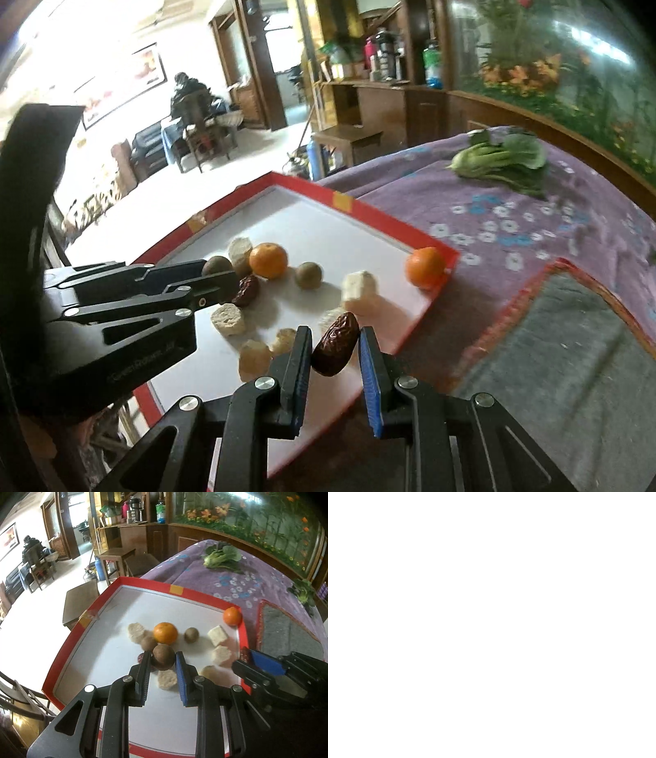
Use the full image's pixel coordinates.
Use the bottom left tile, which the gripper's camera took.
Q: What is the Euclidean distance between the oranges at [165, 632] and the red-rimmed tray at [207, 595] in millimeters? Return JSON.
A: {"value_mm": 122}
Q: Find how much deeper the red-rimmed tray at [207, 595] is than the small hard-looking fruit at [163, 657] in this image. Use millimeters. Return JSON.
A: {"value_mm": 113}
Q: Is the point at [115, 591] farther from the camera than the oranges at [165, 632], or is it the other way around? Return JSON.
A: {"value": "point at [115, 591]"}
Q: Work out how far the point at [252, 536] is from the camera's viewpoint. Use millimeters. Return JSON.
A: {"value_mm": 806}
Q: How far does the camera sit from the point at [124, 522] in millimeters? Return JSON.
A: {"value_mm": 1255}
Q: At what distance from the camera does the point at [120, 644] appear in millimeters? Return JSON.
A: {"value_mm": 180}
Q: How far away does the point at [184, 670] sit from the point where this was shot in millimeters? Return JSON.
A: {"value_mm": 89}
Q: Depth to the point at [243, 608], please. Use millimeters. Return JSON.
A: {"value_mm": 255}
